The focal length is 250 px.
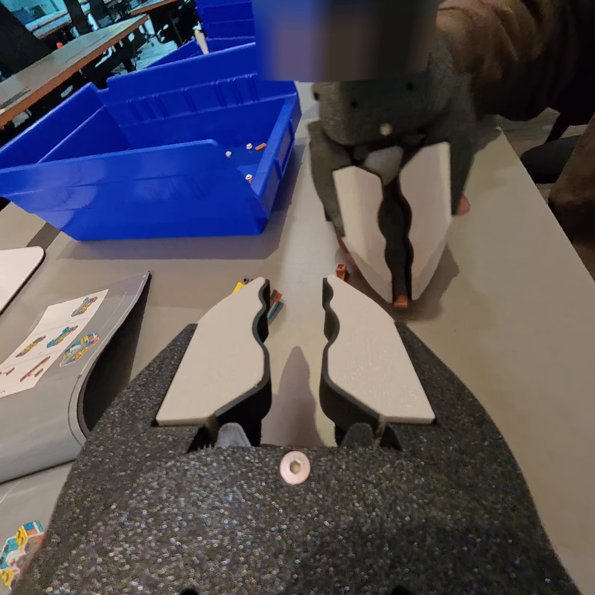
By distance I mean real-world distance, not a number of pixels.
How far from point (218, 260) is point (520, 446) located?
265mm

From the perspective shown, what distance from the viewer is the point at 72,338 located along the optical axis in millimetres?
218

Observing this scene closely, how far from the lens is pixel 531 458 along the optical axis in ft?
0.429

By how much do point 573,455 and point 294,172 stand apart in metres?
0.335

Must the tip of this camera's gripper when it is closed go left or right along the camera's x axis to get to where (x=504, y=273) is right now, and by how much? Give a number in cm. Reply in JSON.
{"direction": "right", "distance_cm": 15.5}

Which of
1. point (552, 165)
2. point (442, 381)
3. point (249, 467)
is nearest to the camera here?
point (249, 467)

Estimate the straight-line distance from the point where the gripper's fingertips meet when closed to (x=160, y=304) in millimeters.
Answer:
167

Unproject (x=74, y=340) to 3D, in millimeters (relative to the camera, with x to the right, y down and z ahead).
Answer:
(-191, 37, 214)

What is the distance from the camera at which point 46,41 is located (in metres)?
3.353

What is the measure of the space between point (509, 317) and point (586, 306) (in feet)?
0.151

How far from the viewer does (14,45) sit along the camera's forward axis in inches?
74.98

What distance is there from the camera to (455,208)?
145 mm

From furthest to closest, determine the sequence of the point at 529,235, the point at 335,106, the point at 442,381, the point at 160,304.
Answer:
1. the point at 160,304
2. the point at 529,235
3. the point at 335,106
4. the point at 442,381

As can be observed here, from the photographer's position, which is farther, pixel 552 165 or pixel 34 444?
pixel 552 165

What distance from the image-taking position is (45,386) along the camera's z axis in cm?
17.5

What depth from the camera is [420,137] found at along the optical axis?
0.468 ft

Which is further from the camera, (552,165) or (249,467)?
(552,165)

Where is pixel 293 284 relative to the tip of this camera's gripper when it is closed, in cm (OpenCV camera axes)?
(-0.3, -0.2, 7.9)

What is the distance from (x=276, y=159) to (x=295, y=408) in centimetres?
22.8

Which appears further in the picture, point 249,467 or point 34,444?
point 34,444

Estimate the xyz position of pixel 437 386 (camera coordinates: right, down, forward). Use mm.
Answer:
(40, 25, 71)

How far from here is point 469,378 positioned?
6.13 inches

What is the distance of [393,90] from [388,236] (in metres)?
0.104

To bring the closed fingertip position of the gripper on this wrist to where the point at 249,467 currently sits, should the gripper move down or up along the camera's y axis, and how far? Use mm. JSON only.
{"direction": "down", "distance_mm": 43}

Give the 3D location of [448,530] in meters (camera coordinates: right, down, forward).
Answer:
(0.025, 0.039, 0.042)

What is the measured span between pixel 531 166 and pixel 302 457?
19.62 inches

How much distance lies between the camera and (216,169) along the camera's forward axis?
193mm
